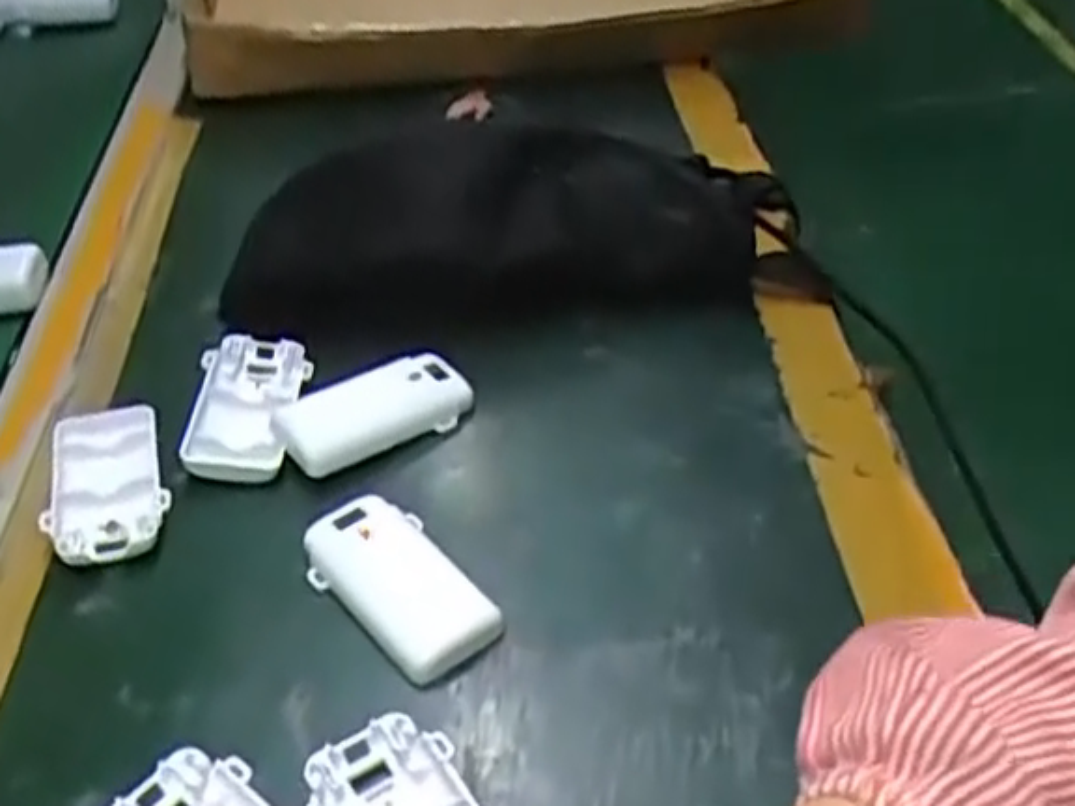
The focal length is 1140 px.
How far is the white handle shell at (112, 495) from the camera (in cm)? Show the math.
Opposite edges: (106, 409), (106, 564)
Physical span ≈ 6.9 cm
Span in the image = 564 - 409 = 155 px
Distance = focal length · physical span / span in the image = 1140 · 6.9 / 155 = 50.7 cm
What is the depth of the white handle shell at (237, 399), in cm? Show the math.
Opposite edges: (264, 340), (230, 483)
Physical span ≈ 7.1 cm
Span in the image = √((264 - 230)² + (483 - 340)²) = 147 px
Distance = focal length · physical span / span in the image = 1140 · 7.1 / 147 = 55.1 cm
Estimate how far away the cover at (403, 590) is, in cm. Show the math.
Opposite edges: (327, 513), (471, 658)
Physical span ≈ 8.2 cm
Span in the image = √((471 - 327)² + (658 - 513)²) = 204 px
Distance = focal length · physical span / span in the image = 1140 · 8.2 / 204 = 45.8 cm
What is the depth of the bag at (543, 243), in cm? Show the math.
Opposite edges: (232, 261), (798, 217)
Physical span ≈ 29.7 cm
Span in the image = √((798 - 232)² + (261 - 217)²) = 568 px
Distance = focal length · physical span / span in the image = 1140 · 29.7 / 568 = 59.6 cm
